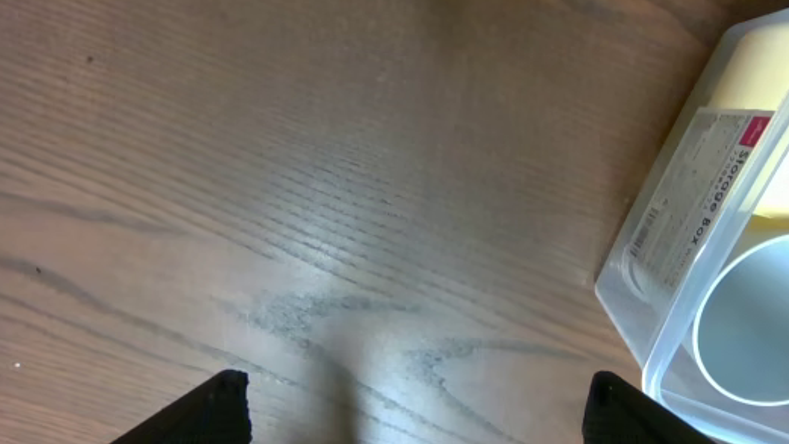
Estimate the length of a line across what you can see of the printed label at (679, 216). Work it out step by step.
True span ≈ 8.5 cm
Edge pixels: (642, 287), (735, 111)
Span in the image = sqrt((735 - 642)^2 + (287 - 111)^2) = 199 px
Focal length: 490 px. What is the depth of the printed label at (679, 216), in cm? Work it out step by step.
Distance from the camera = focal length * true span / span in the image = 490 * 8.5 / 199 = 20.9 cm
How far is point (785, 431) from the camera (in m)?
0.214
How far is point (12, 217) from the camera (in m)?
0.278
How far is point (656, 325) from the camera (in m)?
0.202
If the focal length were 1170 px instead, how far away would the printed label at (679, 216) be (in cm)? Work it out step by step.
Distance from the camera = focal length * true span / span in the image = 1170 * 8.5 / 199 = 50.0 cm
